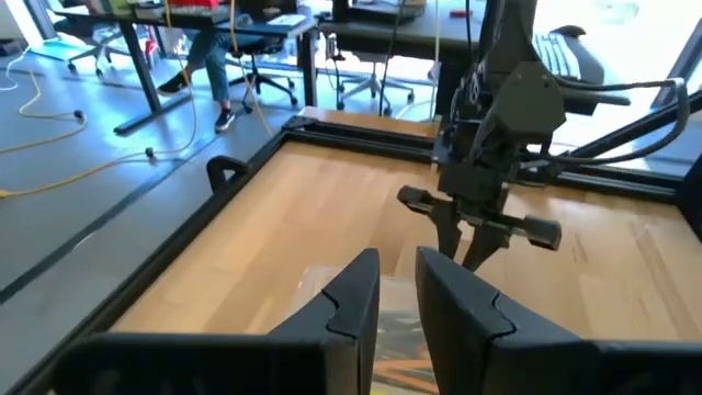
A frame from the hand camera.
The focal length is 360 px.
Query: Quick one: depth of the spot at pixel column 377, row 235?
Result: 51.4 cm
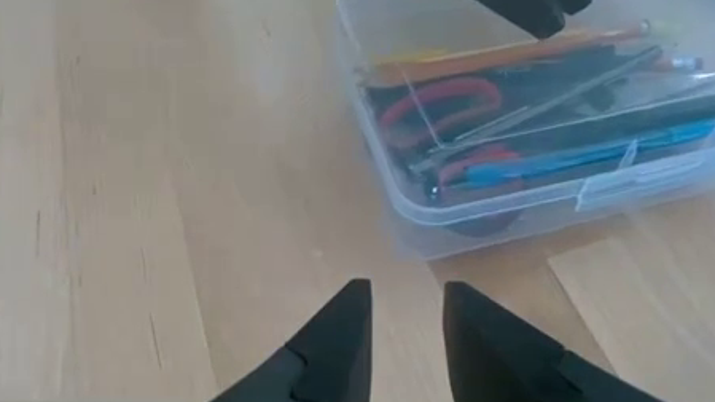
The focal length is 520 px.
Query: Quick one: depth of the spot at pixel column 346, row 96?
Result: 28.2 cm
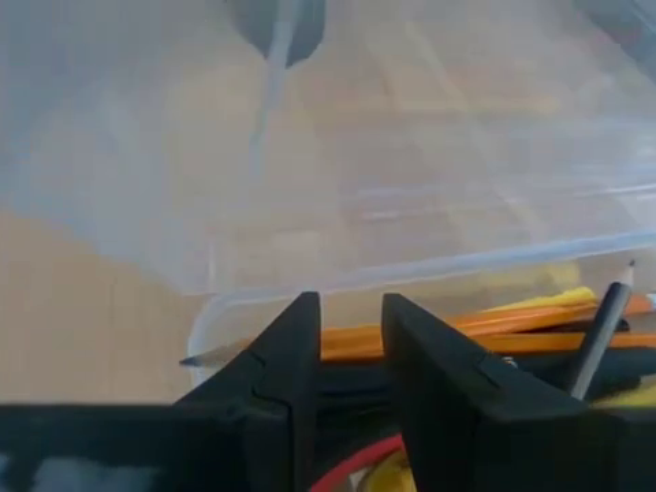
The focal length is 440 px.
Query: Quick one: depth of the spot at pixel column 413, row 325?
Result: 8.6 cm
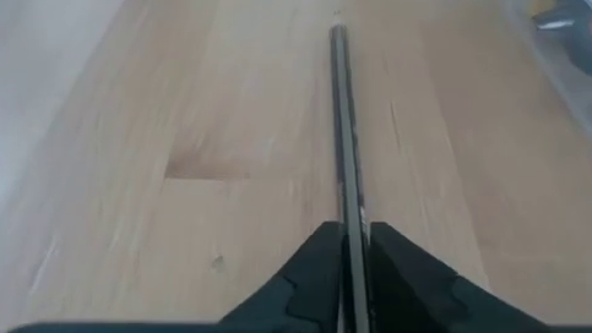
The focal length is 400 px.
Query: Quick one: depth of the spot at pixel column 432, row 224?
Result: 10.1 cm
